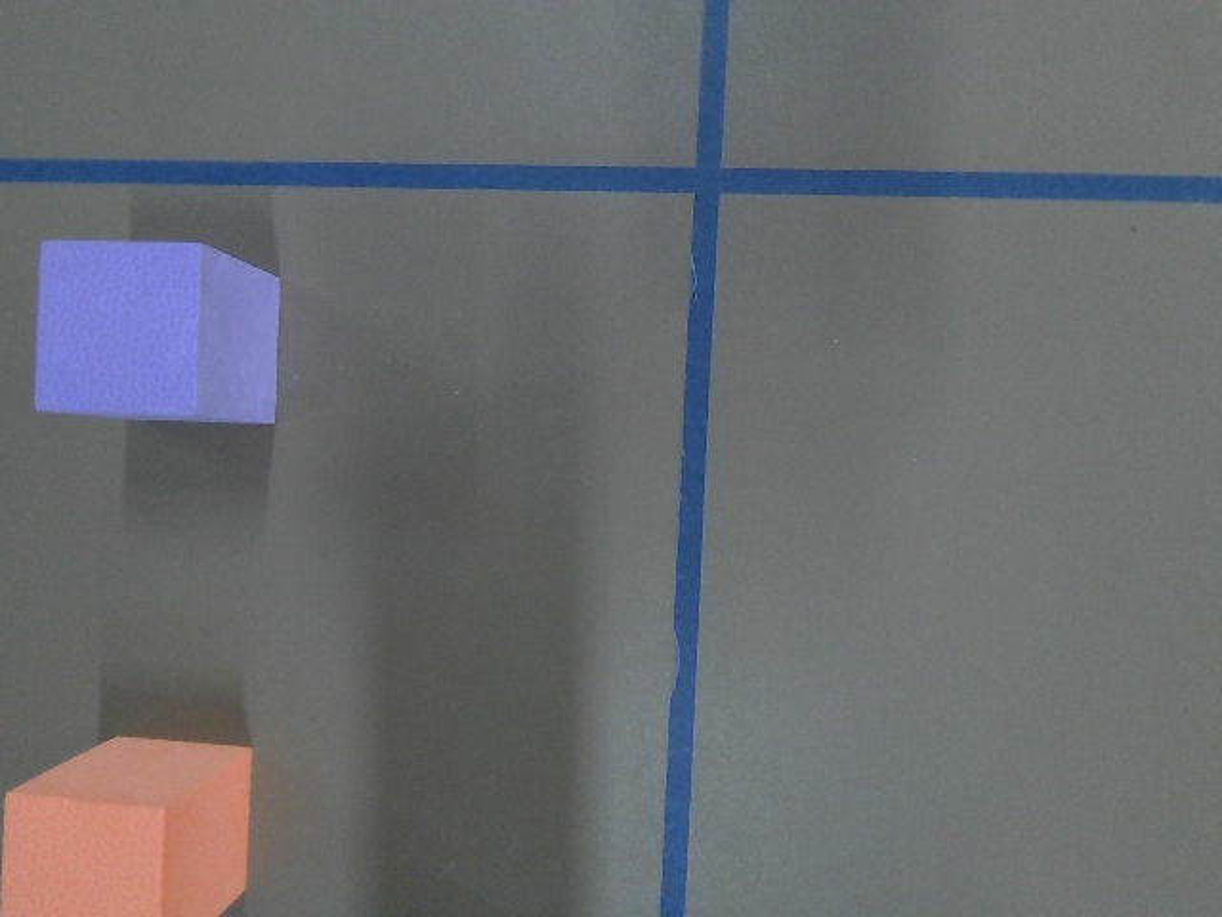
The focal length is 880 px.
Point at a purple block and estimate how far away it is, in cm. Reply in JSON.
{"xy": [155, 329], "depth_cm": 30.7}
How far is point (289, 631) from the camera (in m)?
0.367
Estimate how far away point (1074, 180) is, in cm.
34.1
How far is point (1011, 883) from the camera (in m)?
0.345
